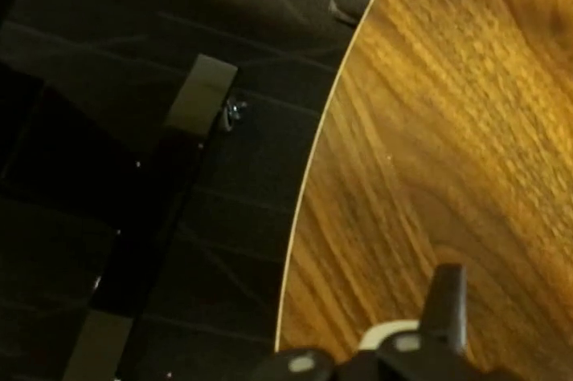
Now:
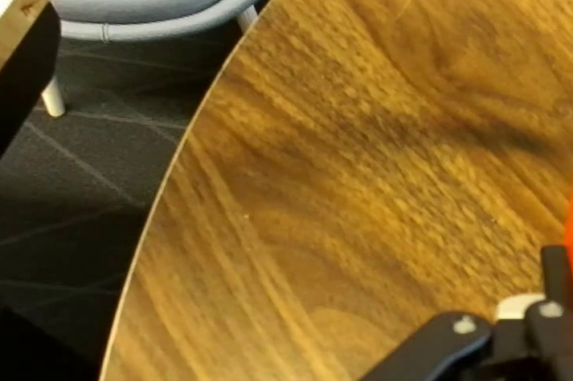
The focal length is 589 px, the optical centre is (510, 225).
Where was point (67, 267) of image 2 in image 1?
[64, 20]
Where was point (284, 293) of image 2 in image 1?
[416, 229]
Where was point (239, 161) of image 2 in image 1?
[384, 104]
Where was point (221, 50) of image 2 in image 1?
out of view
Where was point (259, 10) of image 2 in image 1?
out of view
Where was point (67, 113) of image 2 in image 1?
out of view
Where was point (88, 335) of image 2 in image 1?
[89, 96]
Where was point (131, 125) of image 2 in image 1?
out of view
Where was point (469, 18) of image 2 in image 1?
out of view
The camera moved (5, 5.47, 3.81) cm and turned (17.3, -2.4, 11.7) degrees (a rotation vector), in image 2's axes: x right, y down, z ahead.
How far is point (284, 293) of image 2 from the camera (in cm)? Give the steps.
Match in image 1: (416, 229)
Lens distortion: small
Without the rotation = (416, 229) rotated by (-17.3, 2.4, -11.7) degrees = (458, 429)
Parallax in x = 458 - 284 = 174 px
Pixels from centre = 458 - 510 = -52 px
Depth = (focal length · move right - pixels from centre · move ahead) / parallax = (589 · 5 - (-52) · 3.81) / 174 = (2945 - (-198.12)) / 174 = 3143.12 / 174 = 18.1 cm
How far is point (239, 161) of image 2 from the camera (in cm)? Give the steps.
Match in image 1: (384, 104)
Lens distortion: small
Without the rotation = (384, 104) rotated by (-17.3, 2.4, -11.7) degrees = (407, 308)
Parallax in x = 407 - 239 = 168 px
Pixels from centre = 407 - 510 = -103 px
Depth = (focal length · move right - pixels from centre · move ahead) / parallax = (589 · 5 - (-103) · 3.81) / 168 = (2945 - (-392.43)) / 168 = 3337.43 / 168 = 19.9 cm
